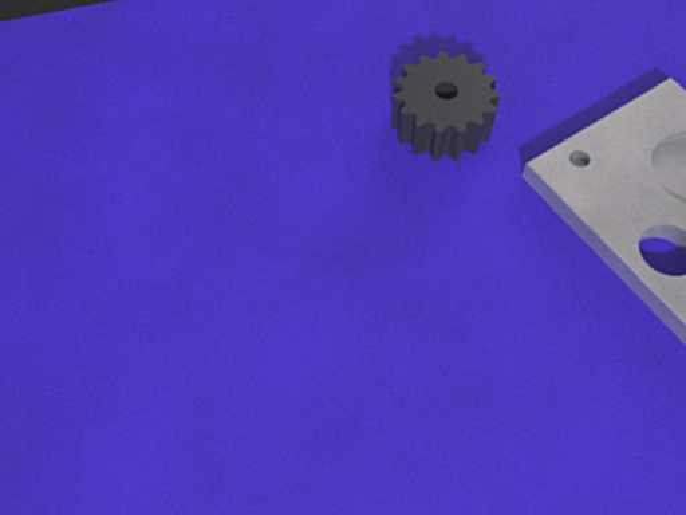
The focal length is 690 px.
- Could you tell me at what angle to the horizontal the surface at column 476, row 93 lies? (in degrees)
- 0°
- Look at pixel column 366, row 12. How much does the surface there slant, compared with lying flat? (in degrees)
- 0°
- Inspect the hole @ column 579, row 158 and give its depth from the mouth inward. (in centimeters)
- 0.5 cm
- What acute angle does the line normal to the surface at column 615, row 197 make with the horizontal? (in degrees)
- 90°
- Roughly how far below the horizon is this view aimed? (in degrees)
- 61°
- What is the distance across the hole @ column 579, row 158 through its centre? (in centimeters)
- 0.8 cm
